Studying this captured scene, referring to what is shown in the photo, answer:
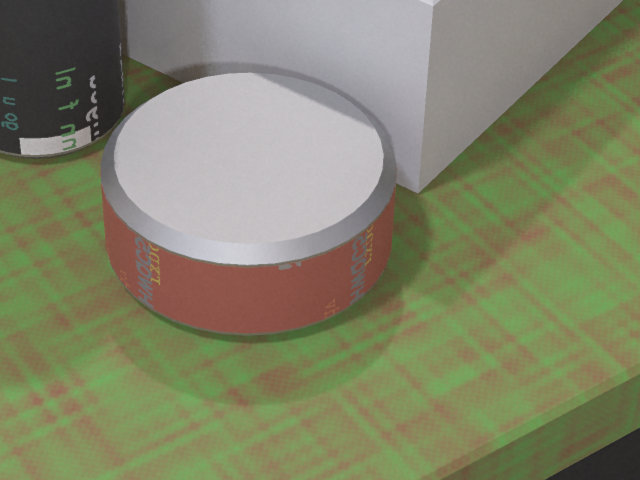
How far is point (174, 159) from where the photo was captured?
503mm

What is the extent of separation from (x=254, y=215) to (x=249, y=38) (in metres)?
0.089

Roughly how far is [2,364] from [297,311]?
0.083m

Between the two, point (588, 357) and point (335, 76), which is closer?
point (588, 357)

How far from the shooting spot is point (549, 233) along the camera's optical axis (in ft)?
1.758

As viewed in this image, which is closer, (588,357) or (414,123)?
(588,357)

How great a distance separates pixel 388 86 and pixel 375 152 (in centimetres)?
3.0

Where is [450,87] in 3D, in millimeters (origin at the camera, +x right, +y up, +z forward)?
(39, 46, 534)

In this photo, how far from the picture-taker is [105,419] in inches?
18.72

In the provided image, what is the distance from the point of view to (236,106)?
1.711ft

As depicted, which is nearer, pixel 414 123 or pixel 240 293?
pixel 240 293

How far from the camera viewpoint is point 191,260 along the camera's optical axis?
1.571 feet

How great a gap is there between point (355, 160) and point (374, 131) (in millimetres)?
15

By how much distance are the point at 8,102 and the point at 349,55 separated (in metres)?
0.104

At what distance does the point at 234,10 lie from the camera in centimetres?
55.1

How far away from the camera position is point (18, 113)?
53.9 centimetres

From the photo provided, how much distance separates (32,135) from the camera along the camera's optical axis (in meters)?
0.544

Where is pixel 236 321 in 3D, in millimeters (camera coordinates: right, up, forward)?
(-23, -23, 491)

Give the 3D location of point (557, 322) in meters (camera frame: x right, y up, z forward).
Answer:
(0.068, -0.024, 0.507)

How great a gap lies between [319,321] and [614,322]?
8.5 cm

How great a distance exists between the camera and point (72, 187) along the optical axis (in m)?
0.546
